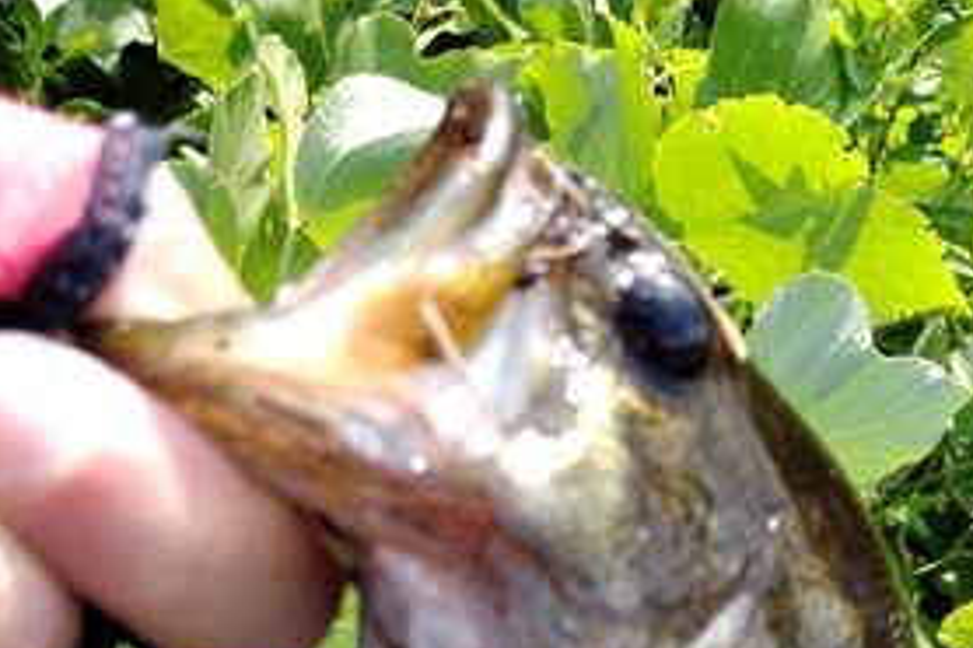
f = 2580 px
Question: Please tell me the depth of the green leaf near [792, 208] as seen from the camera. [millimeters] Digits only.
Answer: 611

